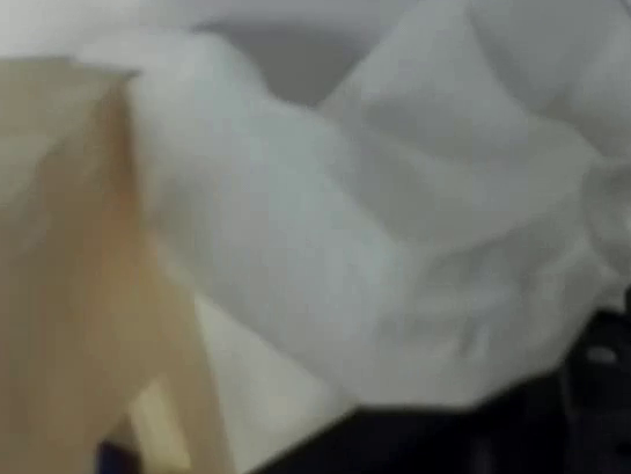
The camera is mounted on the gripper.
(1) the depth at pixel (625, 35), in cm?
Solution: 13.7 centimeters
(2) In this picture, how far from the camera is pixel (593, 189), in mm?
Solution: 149 millimeters
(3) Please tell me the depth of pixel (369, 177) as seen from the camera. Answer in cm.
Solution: 15.4 centimeters
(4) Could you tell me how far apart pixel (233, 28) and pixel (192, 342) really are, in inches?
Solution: 2.7 inches
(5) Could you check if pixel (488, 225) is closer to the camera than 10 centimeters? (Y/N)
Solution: N
